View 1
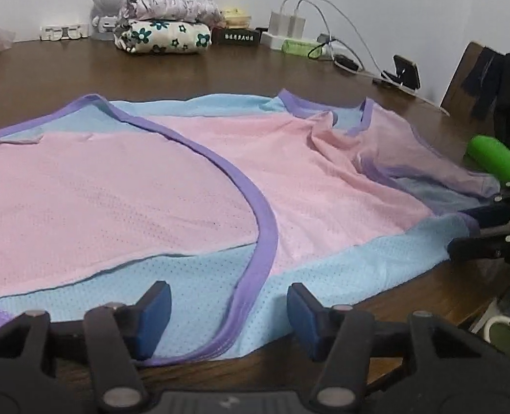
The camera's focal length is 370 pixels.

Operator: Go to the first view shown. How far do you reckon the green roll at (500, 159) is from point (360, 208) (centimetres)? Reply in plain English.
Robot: The straight-line distance between the green roll at (500, 159) and point (360, 208) is 30 cm.
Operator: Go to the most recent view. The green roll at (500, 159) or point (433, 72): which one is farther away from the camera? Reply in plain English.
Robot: Between point (433, 72) and the green roll at (500, 159), the one that lies farther from the camera is point (433, 72).
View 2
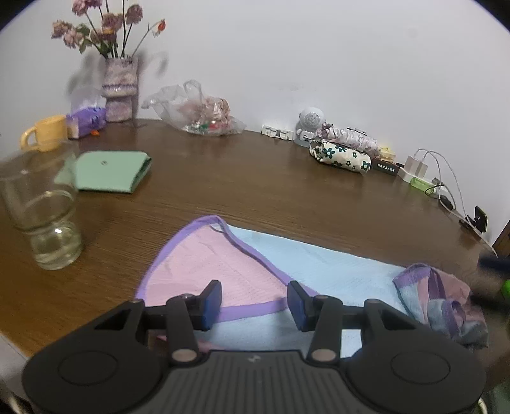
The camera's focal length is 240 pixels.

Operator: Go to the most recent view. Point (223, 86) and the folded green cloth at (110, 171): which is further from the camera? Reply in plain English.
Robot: Of the pair point (223, 86) and the folded green cloth at (110, 171), the one farther out is point (223, 86).
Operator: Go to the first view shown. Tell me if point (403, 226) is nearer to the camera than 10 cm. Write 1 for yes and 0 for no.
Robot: 0
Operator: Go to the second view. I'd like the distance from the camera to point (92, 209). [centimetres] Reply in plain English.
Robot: The estimated depth of point (92, 209) from the camera is 25 cm.
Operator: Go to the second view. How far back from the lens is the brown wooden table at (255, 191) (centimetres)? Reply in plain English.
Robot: The z-distance from the camera to the brown wooden table at (255, 191) is 37 cm.
